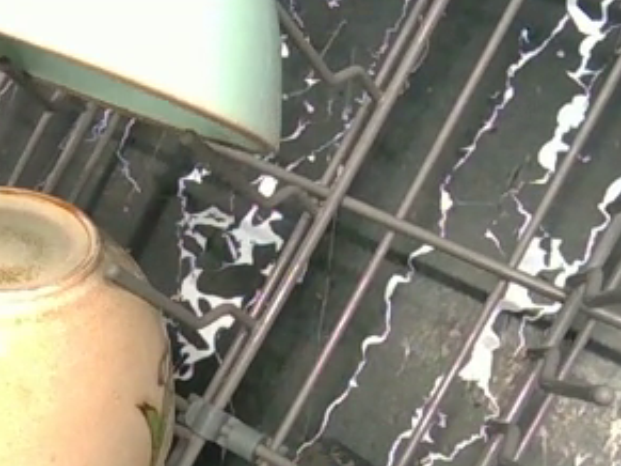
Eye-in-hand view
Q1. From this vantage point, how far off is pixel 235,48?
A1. approx. 8.3 inches

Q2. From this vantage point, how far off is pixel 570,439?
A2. approx. 13.0 inches

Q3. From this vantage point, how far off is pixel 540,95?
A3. approx. 14.4 inches

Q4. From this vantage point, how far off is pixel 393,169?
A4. approx. 14.5 inches

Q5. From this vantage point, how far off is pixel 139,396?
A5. approx. 9.9 inches

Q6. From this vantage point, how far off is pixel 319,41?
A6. approx. 15.3 inches

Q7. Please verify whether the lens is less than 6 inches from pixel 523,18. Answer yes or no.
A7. no

